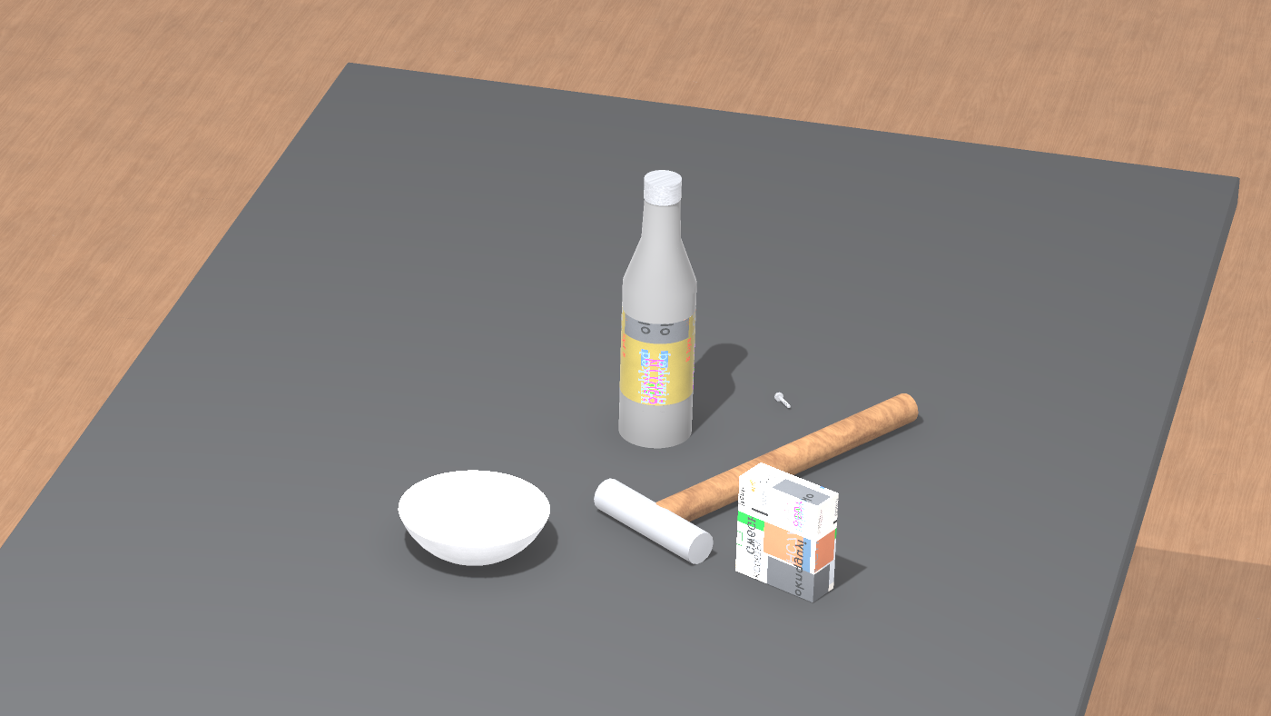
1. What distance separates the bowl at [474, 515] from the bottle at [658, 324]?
0.2 m
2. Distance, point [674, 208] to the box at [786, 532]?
0.3 m
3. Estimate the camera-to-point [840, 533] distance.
3.7 m
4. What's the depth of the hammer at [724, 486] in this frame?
3.7 m
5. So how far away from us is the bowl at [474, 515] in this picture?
3.7 m
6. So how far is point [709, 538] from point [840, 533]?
0.1 m
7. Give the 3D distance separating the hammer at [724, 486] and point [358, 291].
0.5 m
